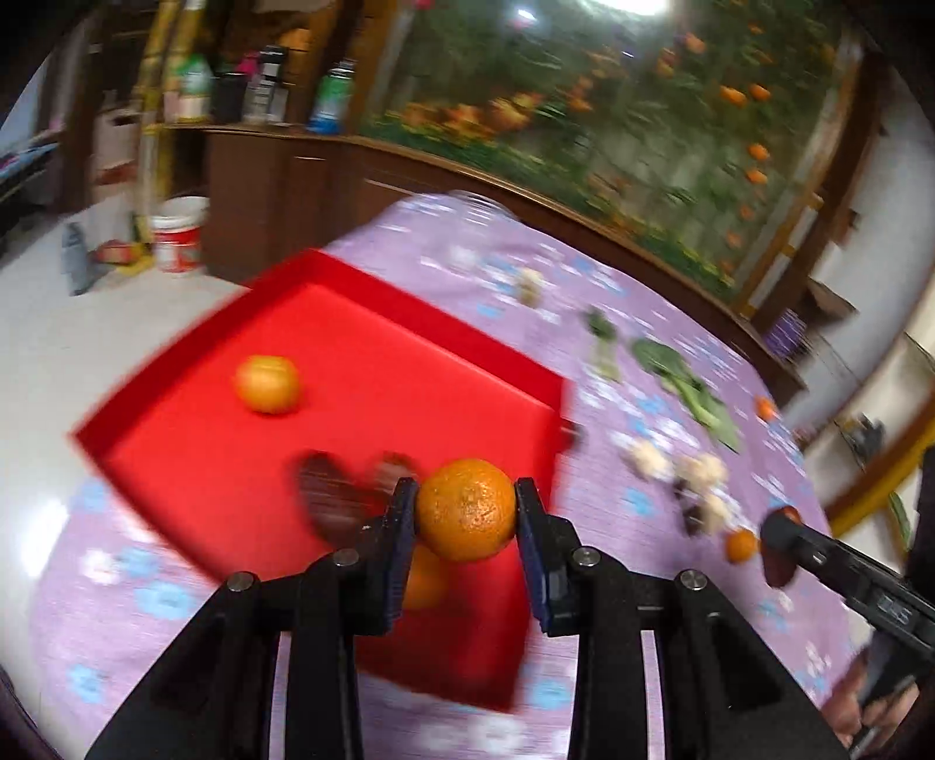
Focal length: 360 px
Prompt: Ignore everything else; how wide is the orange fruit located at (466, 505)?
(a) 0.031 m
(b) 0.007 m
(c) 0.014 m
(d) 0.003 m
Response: a

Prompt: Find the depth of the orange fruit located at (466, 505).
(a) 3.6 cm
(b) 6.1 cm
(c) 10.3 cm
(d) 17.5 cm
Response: c

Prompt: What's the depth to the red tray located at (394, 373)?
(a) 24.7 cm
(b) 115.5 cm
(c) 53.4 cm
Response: a

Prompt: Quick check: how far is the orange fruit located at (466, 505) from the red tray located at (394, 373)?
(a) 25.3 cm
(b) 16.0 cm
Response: b

